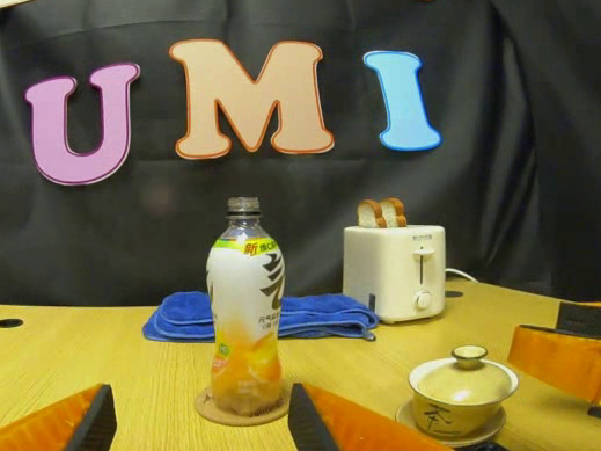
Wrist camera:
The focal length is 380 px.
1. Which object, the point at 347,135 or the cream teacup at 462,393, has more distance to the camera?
Measured from the camera, the farther of the point at 347,135 and the cream teacup at 462,393 is the point at 347,135.
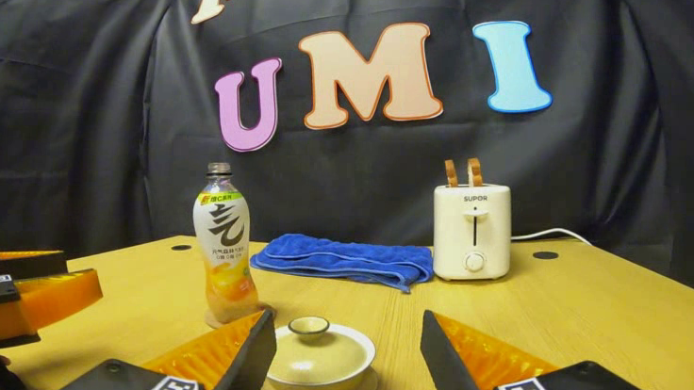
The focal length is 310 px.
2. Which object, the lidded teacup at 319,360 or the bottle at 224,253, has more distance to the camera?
Measured from the camera, the farther of the lidded teacup at 319,360 and the bottle at 224,253 is the bottle.
